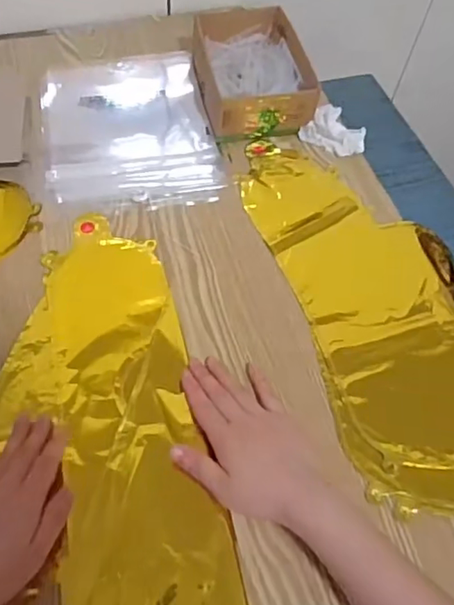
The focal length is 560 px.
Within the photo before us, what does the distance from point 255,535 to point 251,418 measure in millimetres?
88

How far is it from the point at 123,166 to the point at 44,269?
17.3 cm

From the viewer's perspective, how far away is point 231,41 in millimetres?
723

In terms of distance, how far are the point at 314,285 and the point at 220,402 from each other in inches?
6.63

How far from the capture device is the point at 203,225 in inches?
24.26

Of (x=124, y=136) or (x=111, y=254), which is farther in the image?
(x=124, y=136)

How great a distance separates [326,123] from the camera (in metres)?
0.68

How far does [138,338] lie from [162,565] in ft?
0.62

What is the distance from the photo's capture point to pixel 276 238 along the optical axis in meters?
0.62

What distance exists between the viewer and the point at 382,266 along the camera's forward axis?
612 mm

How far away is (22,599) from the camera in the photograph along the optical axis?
0.43 metres

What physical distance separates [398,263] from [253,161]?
20.6 centimetres

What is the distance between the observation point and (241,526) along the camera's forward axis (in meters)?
0.47

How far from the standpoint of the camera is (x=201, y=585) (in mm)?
443

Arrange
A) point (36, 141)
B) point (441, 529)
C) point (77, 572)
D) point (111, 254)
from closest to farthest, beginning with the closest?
1. point (77, 572)
2. point (441, 529)
3. point (111, 254)
4. point (36, 141)

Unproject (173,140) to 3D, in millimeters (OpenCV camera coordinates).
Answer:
(-70, -211, 690)

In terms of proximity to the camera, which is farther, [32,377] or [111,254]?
[111,254]

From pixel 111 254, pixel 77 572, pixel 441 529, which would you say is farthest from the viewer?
pixel 111 254

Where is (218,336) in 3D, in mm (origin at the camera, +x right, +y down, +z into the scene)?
(-12, 28, 553)

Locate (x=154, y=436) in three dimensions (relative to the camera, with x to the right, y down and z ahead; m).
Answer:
(-0.066, 0.111, 0.498)

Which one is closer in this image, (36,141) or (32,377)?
(32,377)

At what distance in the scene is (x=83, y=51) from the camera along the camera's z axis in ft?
2.47

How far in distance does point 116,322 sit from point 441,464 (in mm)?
311
